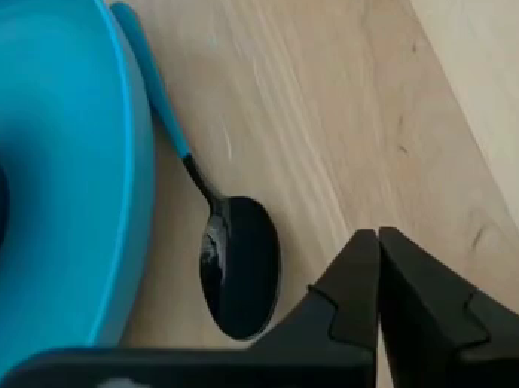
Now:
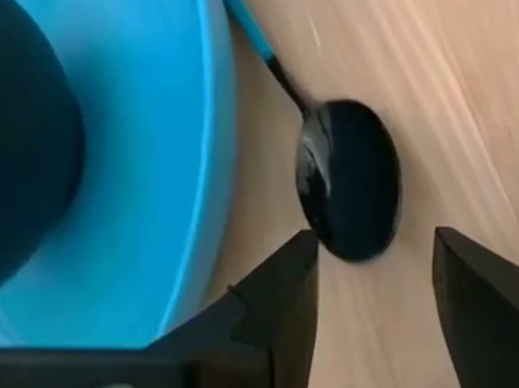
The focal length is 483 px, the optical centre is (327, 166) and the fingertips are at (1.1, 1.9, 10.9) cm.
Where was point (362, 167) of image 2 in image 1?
[253, 257]
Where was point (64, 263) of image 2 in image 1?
out of view
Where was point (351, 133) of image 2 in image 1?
[246, 227]
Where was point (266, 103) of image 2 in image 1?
[180, 194]
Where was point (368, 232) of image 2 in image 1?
[252, 315]
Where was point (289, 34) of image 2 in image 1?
[205, 138]
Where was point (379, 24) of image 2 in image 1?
[278, 139]
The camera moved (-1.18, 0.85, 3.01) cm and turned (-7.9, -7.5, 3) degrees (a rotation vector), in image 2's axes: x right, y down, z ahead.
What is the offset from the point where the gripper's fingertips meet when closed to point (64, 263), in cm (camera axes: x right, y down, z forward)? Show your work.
In image 1: out of view, so can't triangulate
Estimated depth: about 20.7 cm
Right of the camera = (x - centre x) * depth / focal length = (64 - 327) * 20.7 / 483 = -11.3 cm
Down from the camera = (y - centre y) * depth / focal length = (263 - 166) * 20.7 / 483 = 4.2 cm
From the fingertips = (right, down, depth) - fingertips = (-11.3, 4.2, 20.7) - (1.1, 1.9, 10.9) = (-12.4, 2.3, 9.8) cm
Between the fingers? no
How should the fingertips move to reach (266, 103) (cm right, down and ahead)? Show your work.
In image 1: (180, 194)
Lens distortion: small
Without the rotation = (180, 194) rotated by (7.9, 7.5, -3) degrees = (247, 133)
Disparity in y = 133 - 103 = 30 px
Pixels from centre = 133 - 166 = -33 px
Depth = (focal length * move down - pixels from centre * move ahead) / disparity = (483 * 0.85 - (-33) * 3.01) / 30 = (410.55 - (-99.33)) / 30 = 509.88 / 30 = 17.0 cm
Right of the camera = (x - centre x) * depth / focal length = (266 - 327) * 17.0 / 483 = -2.1 cm
Down from the camera = (y - centre y) * depth / focal length = (103 - 166) * 17.0 / 483 = -2.2 cm
From the fingertips = (right, down, depth) - fingertips = (-2.1, -2.2, 17.0) - (1.1, 1.9, 10.9) = (-3.2, -4.1, 6.1) cm
Between the fingers? no
